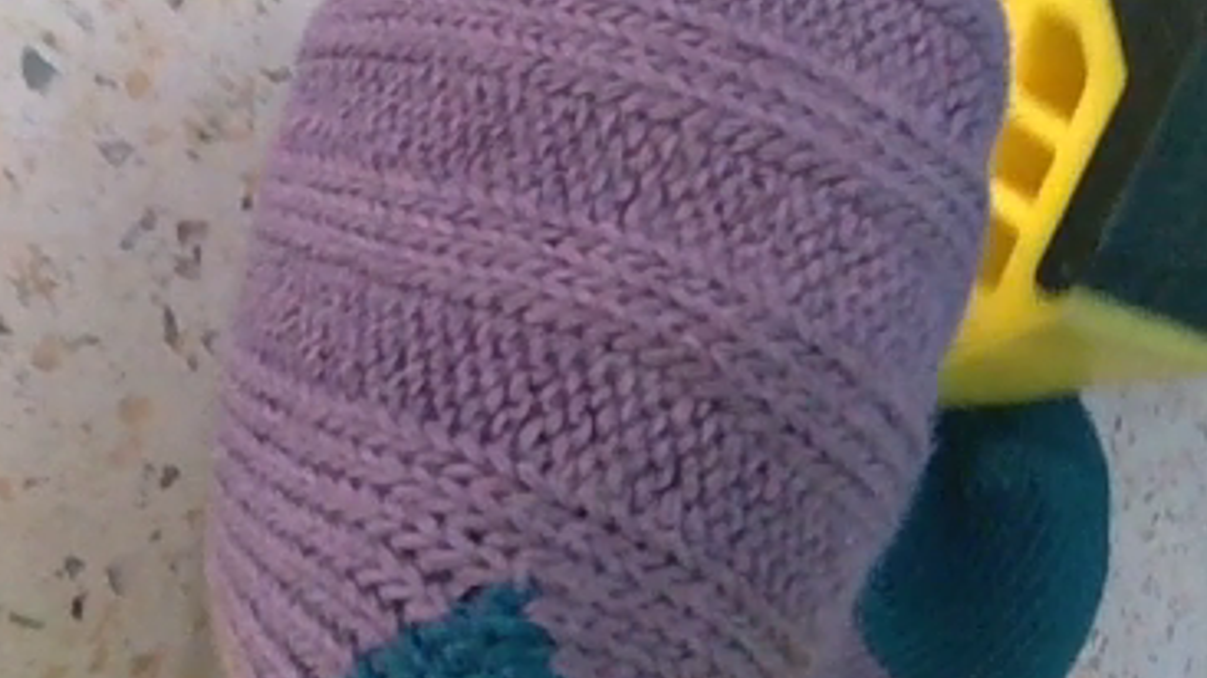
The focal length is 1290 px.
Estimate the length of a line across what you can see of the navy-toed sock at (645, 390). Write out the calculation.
Real size ≈ 4.2 cm
Opposite edges: (217, 485), (958, 321)
Size in pixels = √((958 − 217)² + (485 − 321)²) = 759 px
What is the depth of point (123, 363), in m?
0.12
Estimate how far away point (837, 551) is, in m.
0.07
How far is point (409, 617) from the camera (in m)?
0.06
